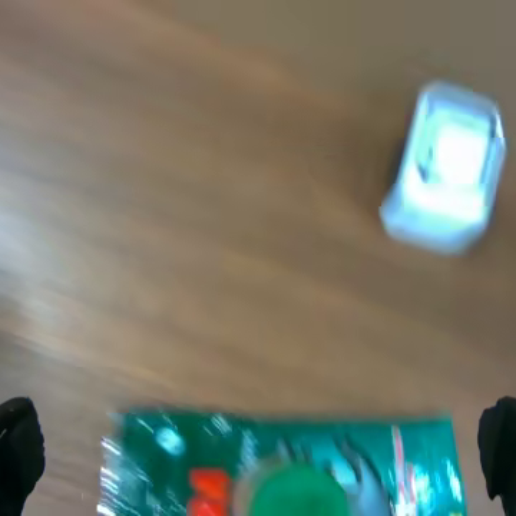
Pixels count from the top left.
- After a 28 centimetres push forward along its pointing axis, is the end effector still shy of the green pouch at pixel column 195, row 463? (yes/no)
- No
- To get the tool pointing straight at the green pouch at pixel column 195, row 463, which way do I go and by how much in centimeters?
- Left by 5.6 centimetres, down by 22.6 centimetres
